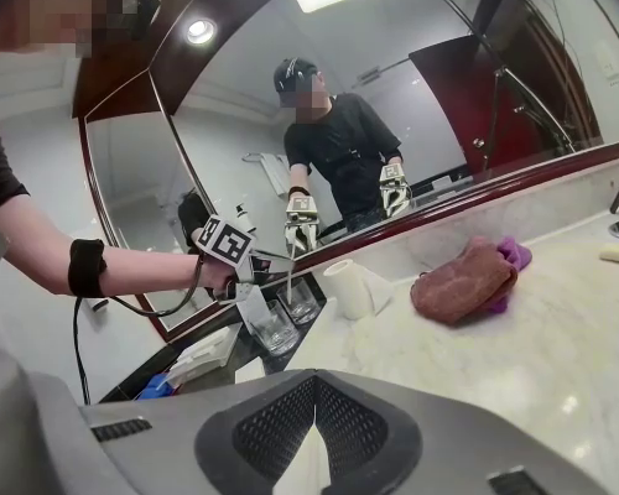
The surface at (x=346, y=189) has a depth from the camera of 973 mm.
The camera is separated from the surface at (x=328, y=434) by 69 mm.
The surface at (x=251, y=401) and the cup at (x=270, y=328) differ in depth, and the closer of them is the surface at (x=251, y=401).
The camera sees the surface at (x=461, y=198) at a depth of 279 mm.
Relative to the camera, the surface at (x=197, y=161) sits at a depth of 947 mm.
